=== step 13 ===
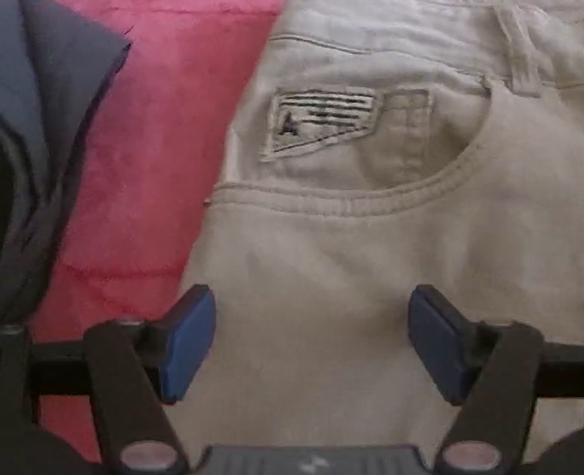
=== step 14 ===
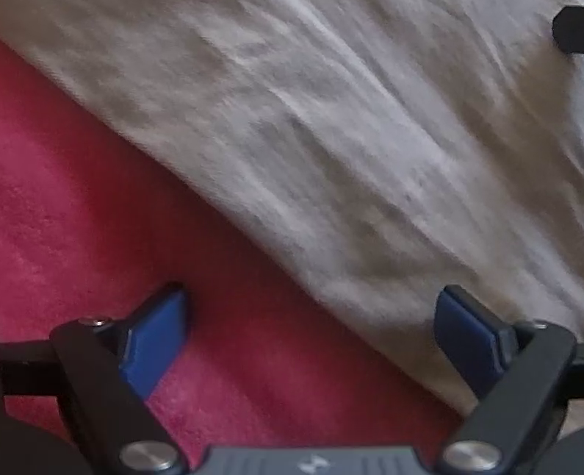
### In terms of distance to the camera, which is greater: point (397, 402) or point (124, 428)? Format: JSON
{"value": "point (397, 402)"}

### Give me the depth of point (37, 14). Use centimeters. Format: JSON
{"value_cm": 14}

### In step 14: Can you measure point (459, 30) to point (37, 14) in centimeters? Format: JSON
{"value_cm": 14}

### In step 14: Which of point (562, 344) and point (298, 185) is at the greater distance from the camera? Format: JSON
{"value": "point (298, 185)"}

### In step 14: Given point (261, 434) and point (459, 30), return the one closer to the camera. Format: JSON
{"value": "point (261, 434)"}

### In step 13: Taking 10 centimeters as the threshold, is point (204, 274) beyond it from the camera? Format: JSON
{"value": true}

